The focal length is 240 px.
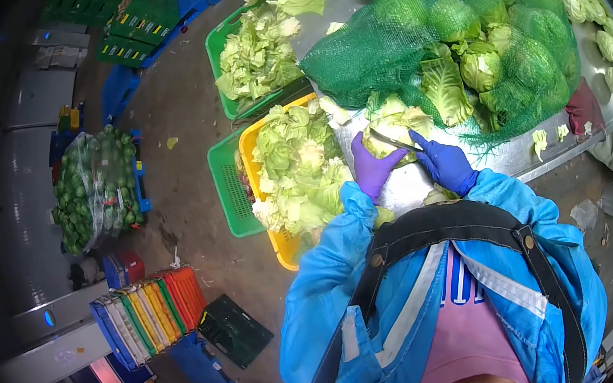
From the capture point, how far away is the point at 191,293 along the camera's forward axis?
172.7 centimetres

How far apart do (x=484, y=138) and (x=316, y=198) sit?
1.454 ft

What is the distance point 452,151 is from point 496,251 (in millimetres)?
231

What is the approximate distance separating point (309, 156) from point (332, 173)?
82 millimetres

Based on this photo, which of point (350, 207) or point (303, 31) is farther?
point (303, 31)

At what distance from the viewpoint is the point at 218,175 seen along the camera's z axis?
126.1 cm

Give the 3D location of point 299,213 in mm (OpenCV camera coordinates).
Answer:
(-22, 66, 713)

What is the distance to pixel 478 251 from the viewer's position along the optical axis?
0.19m

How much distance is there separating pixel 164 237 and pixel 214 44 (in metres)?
1.75

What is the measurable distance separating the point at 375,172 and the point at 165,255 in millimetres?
2253

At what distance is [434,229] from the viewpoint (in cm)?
23.2

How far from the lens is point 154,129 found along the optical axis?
175.9 cm

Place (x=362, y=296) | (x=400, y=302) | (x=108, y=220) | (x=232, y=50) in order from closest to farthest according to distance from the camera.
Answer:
(x=400, y=302) < (x=362, y=296) < (x=232, y=50) < (x=108, y=220)

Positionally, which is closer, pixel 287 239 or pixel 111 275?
pixel 287 239

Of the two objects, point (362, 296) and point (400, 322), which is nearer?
point (400, 322)

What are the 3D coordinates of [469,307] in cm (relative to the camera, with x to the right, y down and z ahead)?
(15.3, 10.7, 16.0)

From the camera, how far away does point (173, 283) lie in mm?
1596

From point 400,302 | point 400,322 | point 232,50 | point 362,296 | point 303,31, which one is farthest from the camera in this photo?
point 232,50

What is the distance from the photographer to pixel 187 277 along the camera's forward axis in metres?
1.74

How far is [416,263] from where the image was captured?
21.1cm

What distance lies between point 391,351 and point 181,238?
2058 millimetres

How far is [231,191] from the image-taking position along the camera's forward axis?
1304 millimetres

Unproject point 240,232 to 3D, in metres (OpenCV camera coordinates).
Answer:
(-0.363, 0.225, 1.242)
